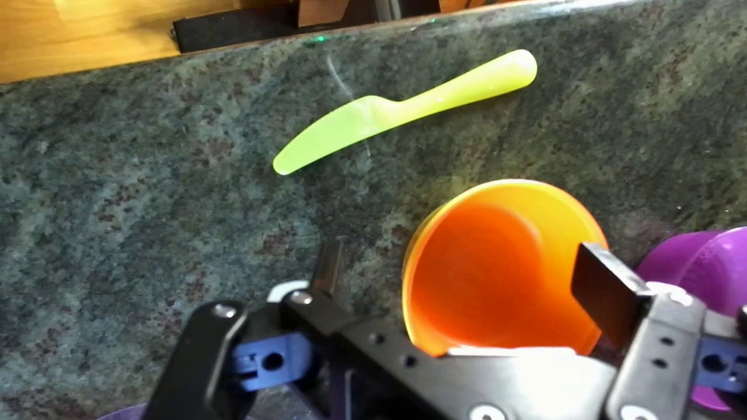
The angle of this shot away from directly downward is 13°.
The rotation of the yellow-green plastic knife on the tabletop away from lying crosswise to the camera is 20°.
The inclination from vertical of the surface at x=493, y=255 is 78°.
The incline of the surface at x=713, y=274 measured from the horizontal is 4°.
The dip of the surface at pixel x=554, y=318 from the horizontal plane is 62°.
